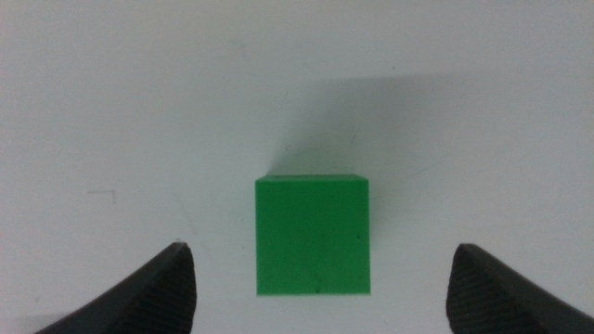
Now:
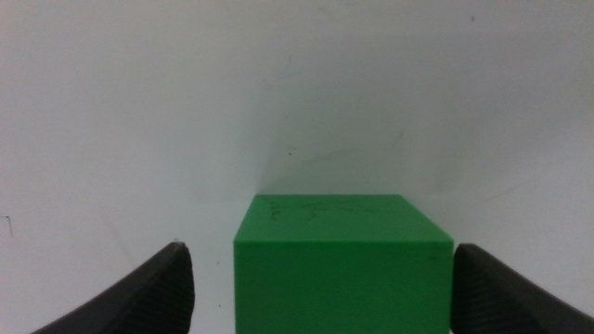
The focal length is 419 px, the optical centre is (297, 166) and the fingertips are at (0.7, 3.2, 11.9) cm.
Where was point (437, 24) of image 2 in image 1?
[373, 71]
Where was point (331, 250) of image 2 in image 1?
[306, 190]
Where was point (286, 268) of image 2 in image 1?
[282, 200]
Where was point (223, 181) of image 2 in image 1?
[246, 167]
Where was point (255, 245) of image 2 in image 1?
[266, 183]
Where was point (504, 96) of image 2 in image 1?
[416, 113]
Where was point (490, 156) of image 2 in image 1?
[410, 149]
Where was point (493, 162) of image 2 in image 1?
[412, 153]
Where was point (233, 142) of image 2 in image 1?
[252, 143]
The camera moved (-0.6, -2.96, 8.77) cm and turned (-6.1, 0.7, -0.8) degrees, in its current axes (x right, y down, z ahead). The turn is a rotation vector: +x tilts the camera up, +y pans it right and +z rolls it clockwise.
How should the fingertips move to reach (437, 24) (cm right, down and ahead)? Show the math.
Same point in image 1: (373, 71)
Lens distortion: small
With the camera's turn undone = (373, 71) rotated by (6.1, -0.7, 0.8) degrees = (372, 24)
Disparity in x = 372 - 437 = -65 px
Pixels from centre = 372 - 297 = 75 px
Depth = (focal length * move right - pixels from centre * move ahead) / disparity = (419 * (-0.6) - 75 * 8.77) / (-65) = (-251.4 - 657.75) / (-65) = -909.15 / (-65) = 14.0 cm
Right of the camera = (x - centre x) * depth / focal length = (437 - 297) * 14.0 / 419 = 4.7 cm
Down from the camera = (y - centre y) * depth / focal length = (24 - 166) * 14.0 / 419 = -4.7 cm
Offset = (right, down, depth) - fingertips = (4.7, -4.7, 14.0) - (0.7, 3.2, 11.9) = (4.0, -7.9, 2.1) cm
Between the fingers? no
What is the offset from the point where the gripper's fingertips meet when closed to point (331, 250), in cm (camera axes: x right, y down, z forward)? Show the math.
Same point in image 1: (306, 190)
Lens distortion: small
With the camera's turn undone = (306, 190) rotated by (6.1, -0.7, 0.8) degrees = (301, 145)
Disparity in y = 145 - 250 = -105 px
Pixels from centre = 145 - 166 = -21 px
Depth = (focal length * move down - pixels from centre * move ahead) / disparity = (419 * (-2.96) - (-21) * 8.77) / (-105) = (-1240.24 - (-184.17)) / (-105) = -1056.07 / (-105) = 10.1 cm
Right of the camera = (x - centre x) * depth / focal length = (331 - 297) * 10.1 / 419 = 0.8 cm
Down from the camera = (y - centre y) * depth / focal length = (250 - 166) * 10.1 / 419 = 2.0 cm
Offset = (right, down, depth) - fingertips = (0.8, 2.0, 10.1) - (0.7, 3.2, 11.9) = (0.1, -1.2, -1.8) cm
Between the fingers? maybe
